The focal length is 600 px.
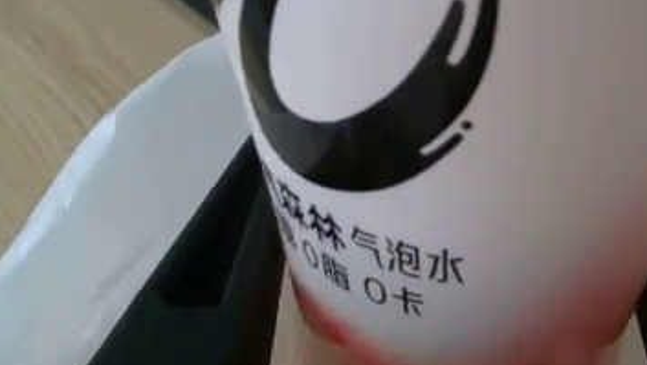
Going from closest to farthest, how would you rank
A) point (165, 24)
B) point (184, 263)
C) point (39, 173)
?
point (184, 263) < point (39, 173) < point (165, 24)

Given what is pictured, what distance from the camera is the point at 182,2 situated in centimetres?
42.0

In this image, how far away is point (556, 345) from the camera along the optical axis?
0.074 meters

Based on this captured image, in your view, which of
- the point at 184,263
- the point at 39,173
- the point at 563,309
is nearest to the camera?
the point at 563,309

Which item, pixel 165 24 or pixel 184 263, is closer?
pixel 184 263

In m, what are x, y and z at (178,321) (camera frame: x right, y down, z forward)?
(-0.018, 0.018, 0.082)

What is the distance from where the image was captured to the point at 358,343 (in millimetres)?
80

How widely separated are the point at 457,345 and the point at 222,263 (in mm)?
38

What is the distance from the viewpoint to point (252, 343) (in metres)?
0.084

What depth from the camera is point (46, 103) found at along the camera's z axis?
314 millimetres

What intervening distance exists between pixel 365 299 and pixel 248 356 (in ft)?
0.064

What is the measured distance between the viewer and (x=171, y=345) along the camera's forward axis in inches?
3.08

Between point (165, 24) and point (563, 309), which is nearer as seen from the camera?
point (563, 309)

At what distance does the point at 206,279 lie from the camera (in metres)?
0.092

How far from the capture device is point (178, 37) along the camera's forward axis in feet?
1.226

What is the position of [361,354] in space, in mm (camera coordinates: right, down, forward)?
(5, 23, 81)

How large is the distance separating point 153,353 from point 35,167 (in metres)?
0.217

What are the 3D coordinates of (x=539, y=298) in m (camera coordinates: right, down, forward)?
(0.025, 0.014, 0.068)

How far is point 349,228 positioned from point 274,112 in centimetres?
1.6

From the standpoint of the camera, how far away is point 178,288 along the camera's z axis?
0.291ft

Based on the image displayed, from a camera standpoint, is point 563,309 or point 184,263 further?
point 184,263

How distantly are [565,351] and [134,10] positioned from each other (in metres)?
0.395
